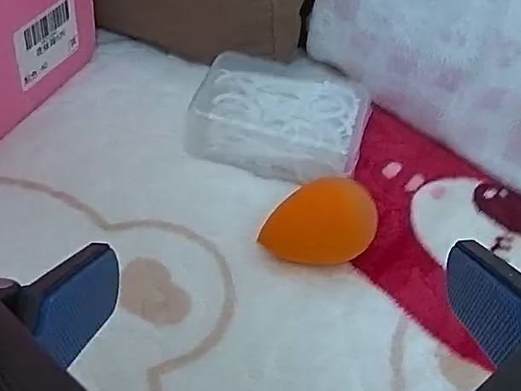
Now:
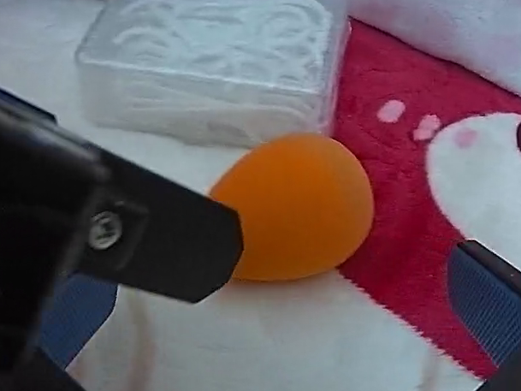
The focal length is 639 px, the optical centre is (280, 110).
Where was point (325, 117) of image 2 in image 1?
[349, 169]
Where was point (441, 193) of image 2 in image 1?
[418, 226]
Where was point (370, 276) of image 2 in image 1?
[369, 269]
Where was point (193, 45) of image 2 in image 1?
[268, 111]
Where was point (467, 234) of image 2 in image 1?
[431, 251]
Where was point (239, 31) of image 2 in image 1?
[298, 105]
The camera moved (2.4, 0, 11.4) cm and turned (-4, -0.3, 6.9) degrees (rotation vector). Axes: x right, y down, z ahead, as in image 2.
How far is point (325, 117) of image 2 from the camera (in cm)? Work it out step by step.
Same point in image 1: (349, 169)
Lens distortion: small
Without the rotation = (349, 169) rotated by (4, 0.3, -6.9) degrees = (356, 115)
Shift in x = 356 − 325 = 31 px
Pixels from centre = 356 − 280 = 76 px
Depth = (focal length × move right − pixels from centre × move ahead) / shift = (639 × 2.4 − 76 × 11.4) / 31 = (1533.6 − 866.4) / 31 = 667.2 / 31 = 21.5 cm
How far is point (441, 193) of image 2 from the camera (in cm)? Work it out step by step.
Same point in image 1: (418, 226)
Lens distortion: small
Without the rotation = (418, 226) rotated by (4, 0.3, -6.9) degrees = (430, 163)
Shift in y = 163 − 193 = -30 px
Pixels from centre = 163 − 110 = 53 px
Depth = (focal length × move down − pixels from centre × move ahead) / shift = (639 × 0 − 53 × 11.4) / (-30) = (0 − 604.2) / (-30) = -604.2 / (-30) = 20.1 cm
